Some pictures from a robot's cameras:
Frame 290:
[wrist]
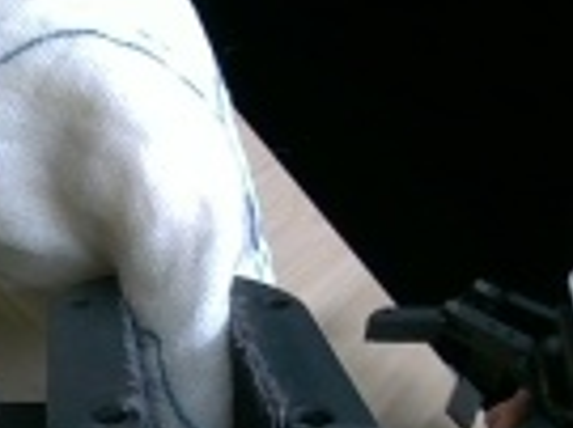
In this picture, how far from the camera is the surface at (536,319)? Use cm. 53.7 cm
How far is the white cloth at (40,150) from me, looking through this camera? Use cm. 9.7 cm
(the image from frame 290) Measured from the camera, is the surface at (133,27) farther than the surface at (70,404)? Yes
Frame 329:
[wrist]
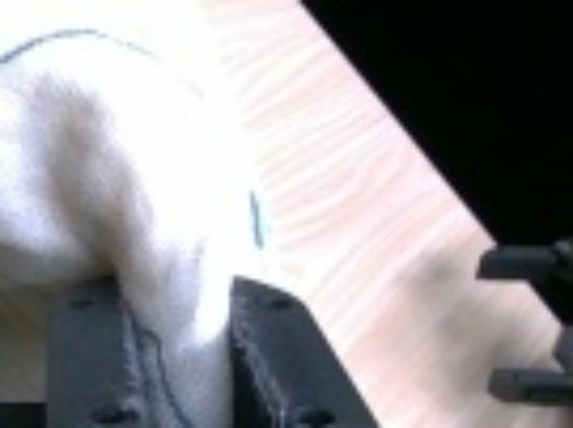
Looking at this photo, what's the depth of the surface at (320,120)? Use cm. 64.1 cm
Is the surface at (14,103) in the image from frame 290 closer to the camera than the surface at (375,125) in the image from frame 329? Yes
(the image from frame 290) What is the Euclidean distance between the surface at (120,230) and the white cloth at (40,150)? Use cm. 1.3 cm
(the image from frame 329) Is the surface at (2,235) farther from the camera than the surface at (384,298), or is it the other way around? The surface at (384,298)
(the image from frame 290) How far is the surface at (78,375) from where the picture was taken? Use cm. 8.3 cm
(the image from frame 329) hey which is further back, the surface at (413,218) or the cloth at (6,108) The surface at (413,218)
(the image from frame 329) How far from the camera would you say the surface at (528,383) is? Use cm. 52.5 cm
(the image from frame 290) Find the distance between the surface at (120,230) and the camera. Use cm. 9.6 cm
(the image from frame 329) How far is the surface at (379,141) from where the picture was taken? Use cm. 68.2 cm
